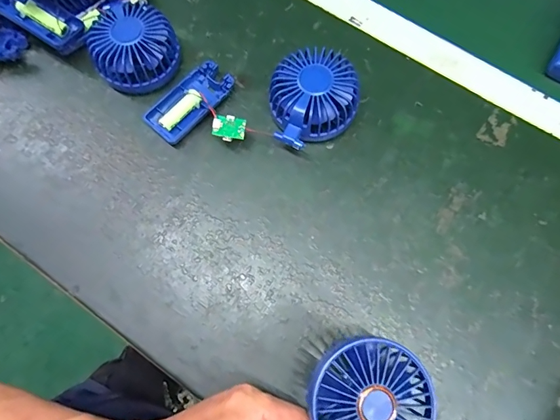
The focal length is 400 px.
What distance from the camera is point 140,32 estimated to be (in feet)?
1.274

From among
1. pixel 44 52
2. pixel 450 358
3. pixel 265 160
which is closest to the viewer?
pixel 450 358

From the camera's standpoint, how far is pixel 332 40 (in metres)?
0.431

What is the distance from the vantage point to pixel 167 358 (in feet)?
1.123

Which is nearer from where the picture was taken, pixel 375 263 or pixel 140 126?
pixel 375 263

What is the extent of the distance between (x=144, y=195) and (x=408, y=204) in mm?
256

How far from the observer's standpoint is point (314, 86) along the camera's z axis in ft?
1.208

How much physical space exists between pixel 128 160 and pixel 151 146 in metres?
0.027

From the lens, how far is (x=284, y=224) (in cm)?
37.6

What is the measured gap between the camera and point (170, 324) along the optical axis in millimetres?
353

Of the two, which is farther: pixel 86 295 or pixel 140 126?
pixel 140 126

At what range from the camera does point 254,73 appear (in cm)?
42.5

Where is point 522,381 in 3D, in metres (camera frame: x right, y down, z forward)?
(0.204, 0.144, 0.336)

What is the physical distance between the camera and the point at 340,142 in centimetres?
40.2

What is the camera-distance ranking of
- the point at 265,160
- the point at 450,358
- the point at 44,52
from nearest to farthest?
the point at 450,358 < the point at 265,160 < the point at 44,52

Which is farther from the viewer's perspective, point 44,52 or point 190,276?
point 44,52

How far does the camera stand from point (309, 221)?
377 mm

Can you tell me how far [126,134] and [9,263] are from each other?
94.7 cm

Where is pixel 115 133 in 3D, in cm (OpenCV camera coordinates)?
(-16.8, -7.9, 40.4)

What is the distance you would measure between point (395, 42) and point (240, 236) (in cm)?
27.5

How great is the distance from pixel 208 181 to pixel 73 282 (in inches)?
6.04

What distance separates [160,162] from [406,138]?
0.809ft

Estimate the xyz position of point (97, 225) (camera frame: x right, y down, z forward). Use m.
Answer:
(-0.174, 0.014, 0.375)
